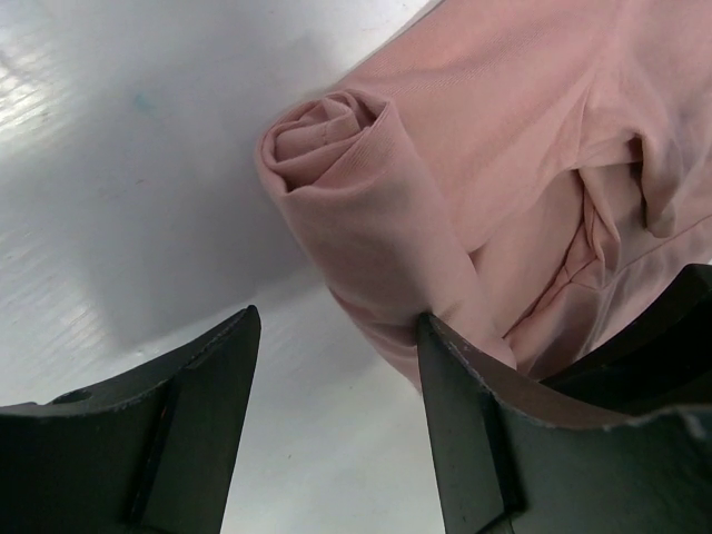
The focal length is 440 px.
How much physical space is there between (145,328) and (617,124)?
0.204m

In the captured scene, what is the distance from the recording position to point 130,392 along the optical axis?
0.078 metres

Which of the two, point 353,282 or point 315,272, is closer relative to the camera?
point 353,282

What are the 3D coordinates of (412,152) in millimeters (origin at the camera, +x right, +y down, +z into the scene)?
(18, -36, 134)

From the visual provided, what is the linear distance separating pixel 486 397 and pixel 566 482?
2.7cm

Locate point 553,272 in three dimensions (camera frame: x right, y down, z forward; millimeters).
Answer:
(109, 1, 238)

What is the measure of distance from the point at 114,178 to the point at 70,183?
1.1 centimetres

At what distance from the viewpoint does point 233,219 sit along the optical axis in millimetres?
149

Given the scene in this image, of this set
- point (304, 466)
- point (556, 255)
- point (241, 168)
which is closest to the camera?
point (241, 168)

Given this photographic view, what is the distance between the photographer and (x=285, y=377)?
0.609 ft

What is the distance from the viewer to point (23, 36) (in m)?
0.106

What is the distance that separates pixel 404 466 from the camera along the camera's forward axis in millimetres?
250

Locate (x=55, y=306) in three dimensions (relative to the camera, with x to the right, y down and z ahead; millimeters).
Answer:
(-92, 11, 132)

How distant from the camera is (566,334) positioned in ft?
0.797

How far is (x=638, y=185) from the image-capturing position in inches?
8.95

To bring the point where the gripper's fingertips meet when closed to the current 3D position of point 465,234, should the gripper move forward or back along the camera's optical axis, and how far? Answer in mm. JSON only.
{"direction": "forward", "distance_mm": 27}

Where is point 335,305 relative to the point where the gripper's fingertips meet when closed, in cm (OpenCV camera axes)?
(-0.2, -0.3, 3.4)

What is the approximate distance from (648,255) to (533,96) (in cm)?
15.9

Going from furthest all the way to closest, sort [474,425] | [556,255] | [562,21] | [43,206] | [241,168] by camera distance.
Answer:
[556,255] → [562,21] → [241,168] → [43,206] → [474,425]

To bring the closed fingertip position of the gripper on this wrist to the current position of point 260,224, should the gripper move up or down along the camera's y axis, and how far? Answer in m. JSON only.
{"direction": "up", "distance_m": 0.034}

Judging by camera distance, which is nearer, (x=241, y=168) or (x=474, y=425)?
(x=474, y=425)

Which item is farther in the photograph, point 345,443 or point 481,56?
point 345,443

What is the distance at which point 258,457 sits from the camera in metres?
0.196

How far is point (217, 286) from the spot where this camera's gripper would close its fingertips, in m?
0.045

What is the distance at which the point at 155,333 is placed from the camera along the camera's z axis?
15.1cm

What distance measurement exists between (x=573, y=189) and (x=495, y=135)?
0.259 ft

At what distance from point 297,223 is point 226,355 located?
4.2 cm
